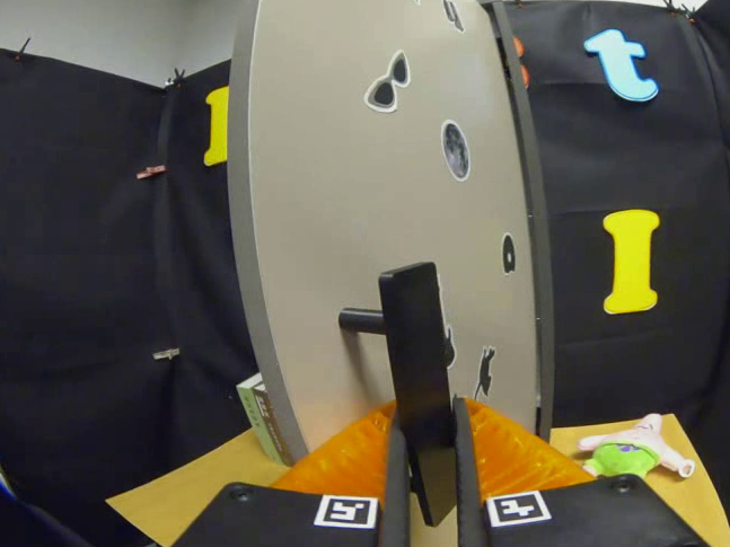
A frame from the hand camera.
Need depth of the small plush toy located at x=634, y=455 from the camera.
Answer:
around 44.3 cm
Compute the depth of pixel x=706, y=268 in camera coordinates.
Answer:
around 71.2 cm
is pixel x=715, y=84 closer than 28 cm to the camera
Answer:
no
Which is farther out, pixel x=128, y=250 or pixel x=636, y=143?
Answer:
pixel x=128, y=250
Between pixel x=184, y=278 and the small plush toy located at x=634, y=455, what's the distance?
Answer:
around 136.3 cm
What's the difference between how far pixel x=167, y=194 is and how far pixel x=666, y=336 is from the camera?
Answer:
around 38.1 cm
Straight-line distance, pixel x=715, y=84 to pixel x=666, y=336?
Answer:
around 91.8 cm
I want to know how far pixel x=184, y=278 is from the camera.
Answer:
around 119.4 cm
